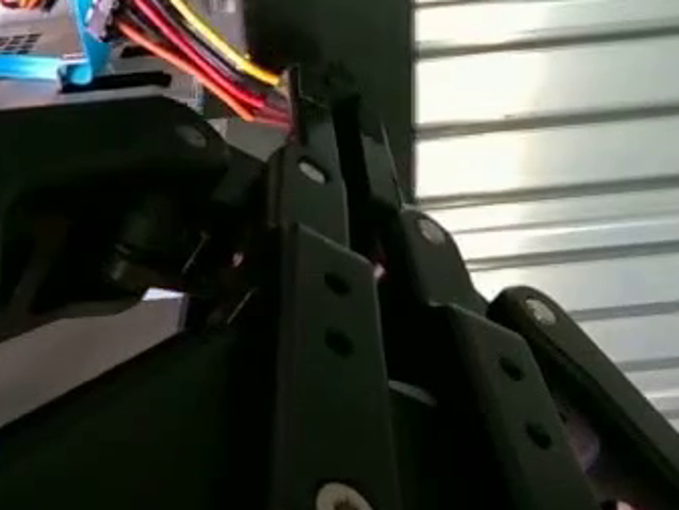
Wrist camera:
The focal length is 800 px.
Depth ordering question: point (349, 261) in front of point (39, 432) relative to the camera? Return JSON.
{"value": false}
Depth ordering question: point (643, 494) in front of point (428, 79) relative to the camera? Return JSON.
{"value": true}
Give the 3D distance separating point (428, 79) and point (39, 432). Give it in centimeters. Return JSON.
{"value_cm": 32.5}
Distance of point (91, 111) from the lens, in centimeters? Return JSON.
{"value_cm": 10.4}
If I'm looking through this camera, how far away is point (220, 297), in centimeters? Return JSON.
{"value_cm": 10.7}
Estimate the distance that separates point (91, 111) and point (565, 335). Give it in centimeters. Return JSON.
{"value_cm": 7.6}
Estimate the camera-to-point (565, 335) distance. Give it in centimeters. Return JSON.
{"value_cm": 12.3}
